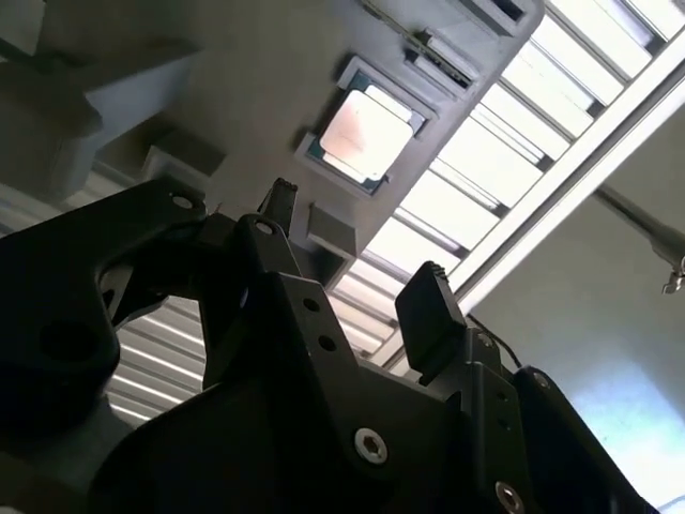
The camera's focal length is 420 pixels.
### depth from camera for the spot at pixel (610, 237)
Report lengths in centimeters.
Approximately 127.5 centimeters.

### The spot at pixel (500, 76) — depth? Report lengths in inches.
It's about 9.2 inches away.

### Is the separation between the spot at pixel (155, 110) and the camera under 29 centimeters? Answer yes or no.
Yes.

